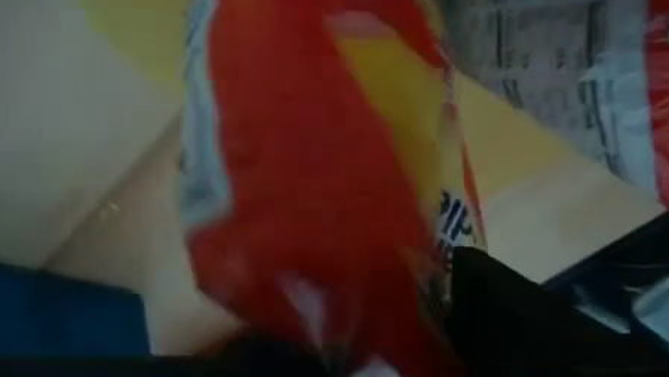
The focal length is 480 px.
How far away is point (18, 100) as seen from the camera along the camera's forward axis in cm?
17.3

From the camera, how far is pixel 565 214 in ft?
1.066

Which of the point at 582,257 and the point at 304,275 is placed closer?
the point at 304,275

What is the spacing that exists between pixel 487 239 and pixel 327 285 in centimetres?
27.5

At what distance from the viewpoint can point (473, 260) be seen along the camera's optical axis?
0.307ft

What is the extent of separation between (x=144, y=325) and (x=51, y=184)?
0.100 metres

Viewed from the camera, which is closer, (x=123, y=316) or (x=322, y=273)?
(x=322, y=273)

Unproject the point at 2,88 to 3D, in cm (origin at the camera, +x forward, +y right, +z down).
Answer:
(16.9, -11.1, -3.4)

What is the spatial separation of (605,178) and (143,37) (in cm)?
28.1

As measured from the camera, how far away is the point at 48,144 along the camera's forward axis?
190 mm

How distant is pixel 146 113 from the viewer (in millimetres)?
188

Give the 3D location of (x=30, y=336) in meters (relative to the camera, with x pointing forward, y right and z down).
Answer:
(0.222, -0.134, 0.065)

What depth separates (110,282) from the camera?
0.873ft

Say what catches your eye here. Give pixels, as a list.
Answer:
- red-and-yellow noodle packet (295, 168)

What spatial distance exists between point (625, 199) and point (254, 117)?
0.338 meters

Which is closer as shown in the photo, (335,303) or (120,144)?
(335,303)

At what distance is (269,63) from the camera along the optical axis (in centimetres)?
7.4

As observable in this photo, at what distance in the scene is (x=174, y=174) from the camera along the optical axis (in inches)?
8.51
